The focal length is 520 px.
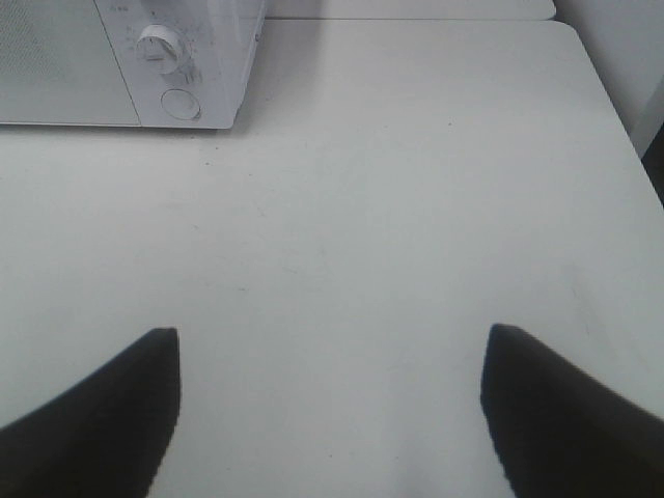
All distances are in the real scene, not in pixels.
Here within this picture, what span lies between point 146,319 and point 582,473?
1.213 feet

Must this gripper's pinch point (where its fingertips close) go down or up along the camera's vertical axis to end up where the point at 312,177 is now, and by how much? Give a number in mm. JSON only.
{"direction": "up", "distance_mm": 80}

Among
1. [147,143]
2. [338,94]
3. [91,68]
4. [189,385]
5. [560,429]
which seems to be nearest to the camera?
[560,429]

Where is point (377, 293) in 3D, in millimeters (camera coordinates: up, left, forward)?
(-52, -36, 412)

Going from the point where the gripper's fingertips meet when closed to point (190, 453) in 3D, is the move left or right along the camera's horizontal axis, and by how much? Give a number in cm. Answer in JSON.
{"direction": "left", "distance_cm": 9.1}

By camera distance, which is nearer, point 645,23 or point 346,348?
point 346,348

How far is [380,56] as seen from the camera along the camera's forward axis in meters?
0.636

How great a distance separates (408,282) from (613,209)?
0.207 metres

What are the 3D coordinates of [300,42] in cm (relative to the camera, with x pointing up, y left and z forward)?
(23.6, 3.9, 65.8)

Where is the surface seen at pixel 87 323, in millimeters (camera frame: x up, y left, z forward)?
(-73, 187, 400)

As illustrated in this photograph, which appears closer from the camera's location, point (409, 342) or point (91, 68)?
point (409, 342)

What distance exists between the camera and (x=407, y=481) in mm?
322

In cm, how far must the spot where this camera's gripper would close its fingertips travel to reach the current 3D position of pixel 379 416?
24.9

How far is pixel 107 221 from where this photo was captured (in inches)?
18.40

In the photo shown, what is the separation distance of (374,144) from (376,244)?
0.430 feet

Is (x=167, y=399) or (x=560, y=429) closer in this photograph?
(x=560, y=429)

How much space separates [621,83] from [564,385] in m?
0.610

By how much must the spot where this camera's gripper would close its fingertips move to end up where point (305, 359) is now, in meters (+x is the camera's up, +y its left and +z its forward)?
(-0.064, 0.019, 0.256)

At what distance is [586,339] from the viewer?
0.384m

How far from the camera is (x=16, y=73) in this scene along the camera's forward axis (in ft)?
1.585

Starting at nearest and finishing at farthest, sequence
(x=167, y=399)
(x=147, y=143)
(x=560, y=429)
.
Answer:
1. (x=560, y=429)
2. (x=167, y=399)
3. (x=147, y=143)

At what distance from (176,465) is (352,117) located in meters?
0.373

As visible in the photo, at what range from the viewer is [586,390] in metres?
0.088

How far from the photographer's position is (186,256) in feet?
1.443

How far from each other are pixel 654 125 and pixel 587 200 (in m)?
0.163

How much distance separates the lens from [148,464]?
10.1 cm

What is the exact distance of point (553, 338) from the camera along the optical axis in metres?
0.385
